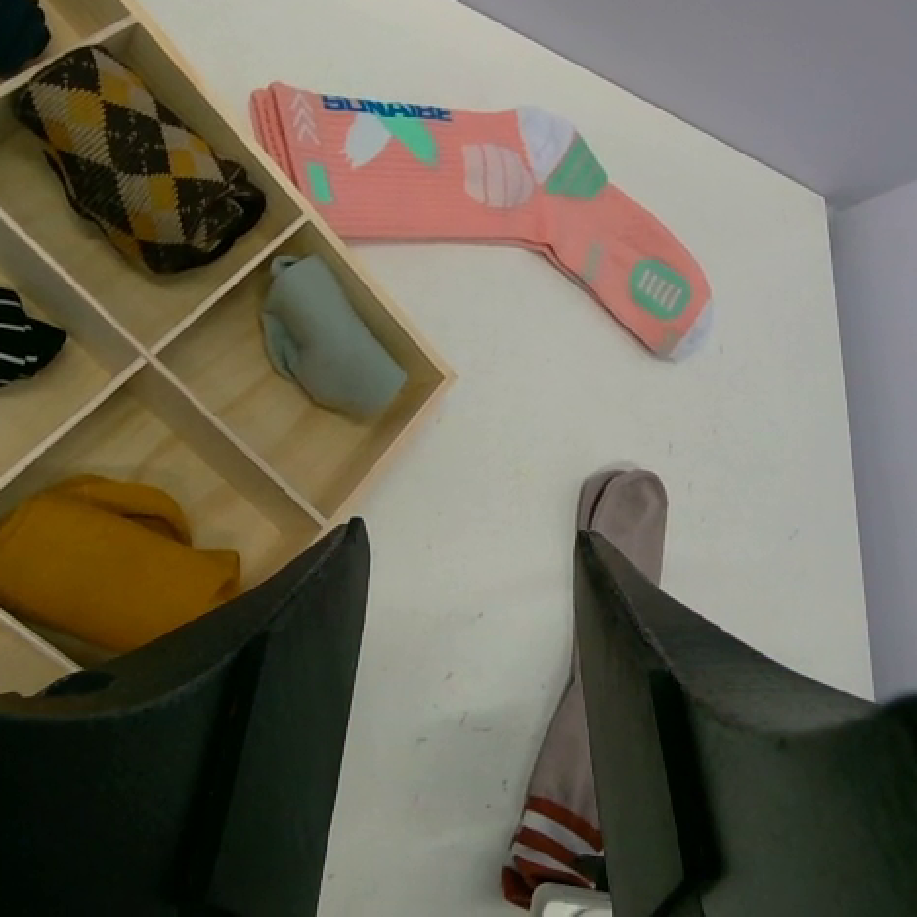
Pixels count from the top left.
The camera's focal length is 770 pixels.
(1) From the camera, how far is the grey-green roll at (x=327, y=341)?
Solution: 38.1 centimetres, roughly.
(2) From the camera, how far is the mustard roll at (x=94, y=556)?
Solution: 29.5 centimetres, roughly.
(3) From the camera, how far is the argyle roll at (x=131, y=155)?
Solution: 31.6 centimetres, roughly.
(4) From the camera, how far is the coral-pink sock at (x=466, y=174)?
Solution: 48.5 centimetres, roughly.
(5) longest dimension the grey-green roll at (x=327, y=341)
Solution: I make the grey-green roll at (x=327, y=341) about 8.8 centimetres.
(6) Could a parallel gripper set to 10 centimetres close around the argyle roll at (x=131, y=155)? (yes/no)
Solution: Yes
